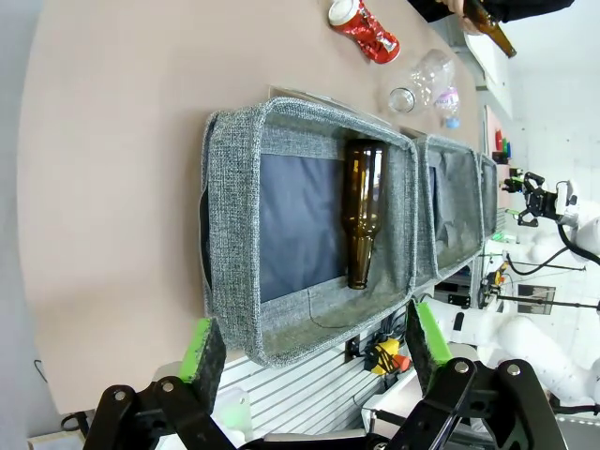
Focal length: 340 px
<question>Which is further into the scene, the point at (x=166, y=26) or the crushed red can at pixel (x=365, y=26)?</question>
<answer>crushed red can at pixel (x=365, y=26)</answer>
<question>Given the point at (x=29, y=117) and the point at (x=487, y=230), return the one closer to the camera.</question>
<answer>point at (x=29, y=117)</answer>
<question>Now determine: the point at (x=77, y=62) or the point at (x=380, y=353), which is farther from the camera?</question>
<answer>point at (x=380, y=353)</answer>
